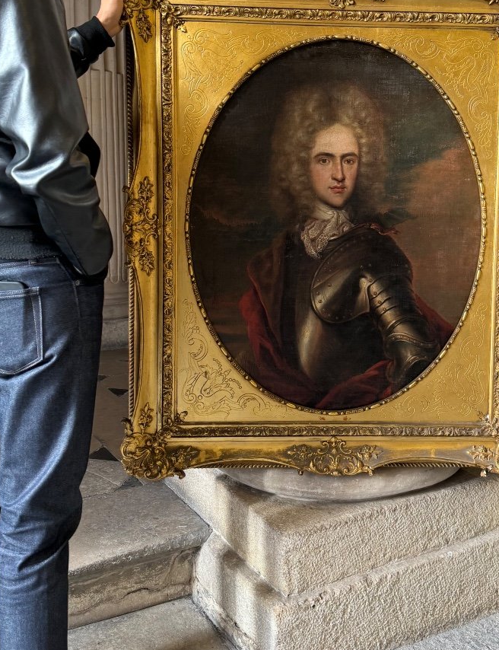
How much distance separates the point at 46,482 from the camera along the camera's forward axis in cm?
179

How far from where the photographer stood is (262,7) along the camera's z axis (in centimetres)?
221

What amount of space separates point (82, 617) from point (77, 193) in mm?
1526

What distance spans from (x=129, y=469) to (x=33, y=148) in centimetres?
102

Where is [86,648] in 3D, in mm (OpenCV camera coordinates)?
(-498, 985, 2500)

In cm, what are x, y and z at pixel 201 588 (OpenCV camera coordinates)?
(-16, 89, 276)

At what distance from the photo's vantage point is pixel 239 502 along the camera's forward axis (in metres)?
2.57

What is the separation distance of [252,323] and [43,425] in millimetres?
747

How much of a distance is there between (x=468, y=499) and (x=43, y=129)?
1.81 m

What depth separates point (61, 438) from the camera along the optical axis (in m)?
1.81

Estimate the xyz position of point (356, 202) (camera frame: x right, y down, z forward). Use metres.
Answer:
(0.30, -0.34, 2.32)

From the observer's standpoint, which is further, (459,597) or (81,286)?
(459,597)

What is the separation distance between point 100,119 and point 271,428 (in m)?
4.65

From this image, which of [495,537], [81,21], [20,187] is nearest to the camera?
[20,187]

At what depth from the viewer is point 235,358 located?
2.34 metres

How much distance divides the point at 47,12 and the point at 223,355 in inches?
40.8

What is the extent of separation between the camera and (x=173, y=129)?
7.29 feet

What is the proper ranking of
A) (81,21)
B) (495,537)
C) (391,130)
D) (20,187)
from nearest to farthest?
(20,187) → (391,130) → (495,537) → (81,21)

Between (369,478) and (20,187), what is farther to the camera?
(369,478)

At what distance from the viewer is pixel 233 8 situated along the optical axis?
7.22ft

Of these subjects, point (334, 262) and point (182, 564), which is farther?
point (182, 564)

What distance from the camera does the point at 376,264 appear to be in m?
2.35

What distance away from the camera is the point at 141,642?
254cm
